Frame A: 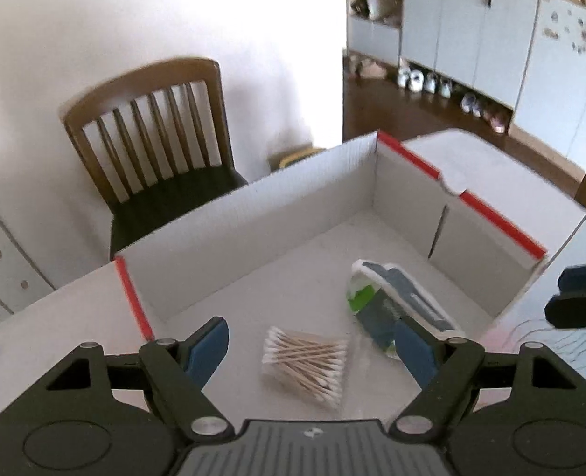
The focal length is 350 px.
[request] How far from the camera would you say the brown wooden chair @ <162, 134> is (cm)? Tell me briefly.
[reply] 92.8 centimetres from the camera.
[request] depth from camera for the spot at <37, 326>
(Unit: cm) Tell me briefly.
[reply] Around 32.6 centimetres.
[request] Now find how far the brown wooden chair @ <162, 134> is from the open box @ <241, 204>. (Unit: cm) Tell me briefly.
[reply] Straight line: 76.4 centimetres.
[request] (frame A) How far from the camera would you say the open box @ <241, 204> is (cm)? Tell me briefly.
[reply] Looks like 29.5 centimetres.
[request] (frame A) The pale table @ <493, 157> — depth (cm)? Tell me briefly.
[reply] About 46.9 centimetres from the camera.
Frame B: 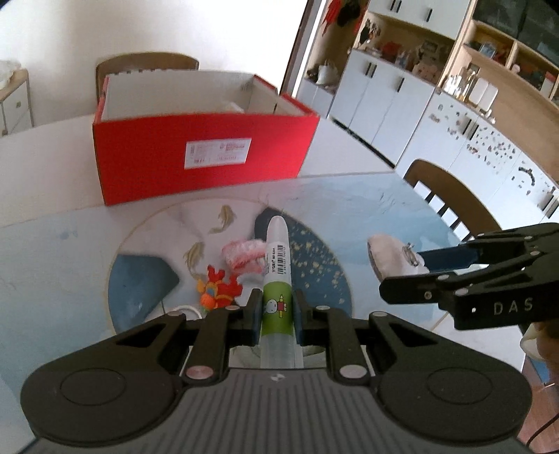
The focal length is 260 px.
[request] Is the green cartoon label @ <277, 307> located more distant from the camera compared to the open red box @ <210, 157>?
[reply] no
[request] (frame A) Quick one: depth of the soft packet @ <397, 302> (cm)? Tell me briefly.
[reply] 25.5 centimetres, roughly.
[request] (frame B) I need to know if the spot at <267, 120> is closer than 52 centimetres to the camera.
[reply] yes
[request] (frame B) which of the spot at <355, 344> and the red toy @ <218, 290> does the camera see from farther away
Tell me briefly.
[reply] The farther one is the red toy @ <218, 290>.
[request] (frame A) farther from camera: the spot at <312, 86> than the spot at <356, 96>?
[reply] no
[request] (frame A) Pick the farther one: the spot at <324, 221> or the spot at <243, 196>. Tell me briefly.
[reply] Looks like the spot at <324, 221>.
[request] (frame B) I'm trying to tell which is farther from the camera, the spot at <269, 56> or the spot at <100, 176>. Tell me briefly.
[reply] The spot at <269, 56> is farther.
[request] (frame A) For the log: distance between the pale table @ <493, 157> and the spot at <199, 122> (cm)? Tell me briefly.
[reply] 77.7 centimetres
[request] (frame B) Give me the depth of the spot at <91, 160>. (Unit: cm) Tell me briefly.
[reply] It's roughly 30.5 centimetres from the lens.
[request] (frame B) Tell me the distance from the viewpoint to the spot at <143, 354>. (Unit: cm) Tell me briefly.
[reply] The spot at <143, 354> sits about 6.1 centimetres away.
